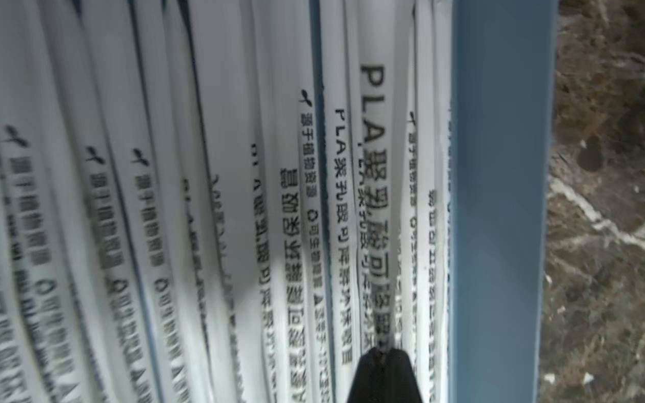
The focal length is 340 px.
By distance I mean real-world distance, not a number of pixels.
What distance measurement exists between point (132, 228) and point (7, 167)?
0.033 meters

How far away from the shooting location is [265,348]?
5.20 inches

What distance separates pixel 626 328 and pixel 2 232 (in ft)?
0.900

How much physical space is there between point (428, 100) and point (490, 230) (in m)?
0.051

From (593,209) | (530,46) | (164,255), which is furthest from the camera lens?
(593,209)

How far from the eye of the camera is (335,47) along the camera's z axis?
111 mm

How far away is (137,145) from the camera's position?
10.8 cm

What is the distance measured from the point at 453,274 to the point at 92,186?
130 mm

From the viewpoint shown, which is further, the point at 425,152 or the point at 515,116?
the point at 425,152

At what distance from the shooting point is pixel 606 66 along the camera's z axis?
0.139 m

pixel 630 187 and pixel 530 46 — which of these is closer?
pixel 530 46

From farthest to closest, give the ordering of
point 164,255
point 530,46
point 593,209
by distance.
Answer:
1. point 593,209
2. point 164,255
3. point 530,46

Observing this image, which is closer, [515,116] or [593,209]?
[515,116]

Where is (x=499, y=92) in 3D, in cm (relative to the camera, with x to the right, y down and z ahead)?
(6.1, -3.5, 10.8)

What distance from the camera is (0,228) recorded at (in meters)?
0.109

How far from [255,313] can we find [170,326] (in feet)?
0.085

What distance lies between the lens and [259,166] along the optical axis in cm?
11.6

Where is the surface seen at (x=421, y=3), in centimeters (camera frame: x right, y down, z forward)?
(3.5, -6.6, 11.3)

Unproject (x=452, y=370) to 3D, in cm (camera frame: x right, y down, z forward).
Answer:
(5.9, 7.0, 15.2)

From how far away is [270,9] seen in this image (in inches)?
4.12

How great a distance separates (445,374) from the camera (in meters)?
0.152

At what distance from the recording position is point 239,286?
12.3 centimetres

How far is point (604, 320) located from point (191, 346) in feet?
0.664
